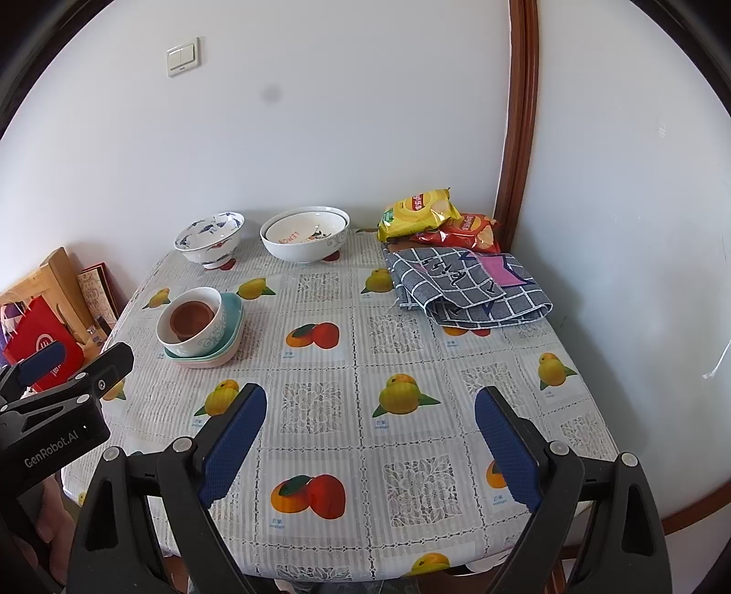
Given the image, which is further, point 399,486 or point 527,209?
point 527,209

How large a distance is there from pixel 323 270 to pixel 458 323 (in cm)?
28.3

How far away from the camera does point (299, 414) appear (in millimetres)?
331

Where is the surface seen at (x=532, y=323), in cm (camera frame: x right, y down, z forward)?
(28.9, 2.0, 44.7)

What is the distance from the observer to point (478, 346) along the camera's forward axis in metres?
0.41

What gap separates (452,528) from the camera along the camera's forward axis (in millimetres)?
225

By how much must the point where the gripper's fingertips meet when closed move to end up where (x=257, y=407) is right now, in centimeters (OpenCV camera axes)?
(-4.8, 0.2, -2.5)

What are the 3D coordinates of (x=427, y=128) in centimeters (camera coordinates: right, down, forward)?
(13.6, -44.4, 56.8)

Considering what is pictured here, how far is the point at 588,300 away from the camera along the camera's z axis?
18.22 inches

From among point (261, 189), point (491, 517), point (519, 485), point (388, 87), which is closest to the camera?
point (519, 485)

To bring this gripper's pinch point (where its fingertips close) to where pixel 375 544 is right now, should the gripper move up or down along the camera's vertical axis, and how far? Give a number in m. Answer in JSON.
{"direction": "down", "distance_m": 0.203}

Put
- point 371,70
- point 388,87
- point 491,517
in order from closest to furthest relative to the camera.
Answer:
point 491,517
point 371,70
point 388,87

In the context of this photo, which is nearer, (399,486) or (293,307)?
(399,486)

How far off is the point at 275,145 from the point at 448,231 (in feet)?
1.48

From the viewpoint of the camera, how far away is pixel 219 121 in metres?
0.48

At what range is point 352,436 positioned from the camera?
0.31 meters

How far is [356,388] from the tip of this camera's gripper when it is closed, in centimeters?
24.4

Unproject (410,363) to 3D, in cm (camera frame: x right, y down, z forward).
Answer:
(5.5, 7.3, 39.6)

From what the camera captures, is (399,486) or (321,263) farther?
(321,263)

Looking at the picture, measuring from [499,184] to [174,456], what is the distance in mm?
839

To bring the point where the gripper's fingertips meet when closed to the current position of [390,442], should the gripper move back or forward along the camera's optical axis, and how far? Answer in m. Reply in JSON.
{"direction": "forward", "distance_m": 0.176}

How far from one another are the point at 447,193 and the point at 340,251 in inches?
10.86

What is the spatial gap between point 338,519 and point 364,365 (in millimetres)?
212

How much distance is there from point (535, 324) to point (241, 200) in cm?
71.7

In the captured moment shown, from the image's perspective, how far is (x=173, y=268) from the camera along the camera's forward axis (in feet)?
1.93

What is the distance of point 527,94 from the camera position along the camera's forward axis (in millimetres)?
455

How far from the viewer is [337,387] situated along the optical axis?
36.4 cm
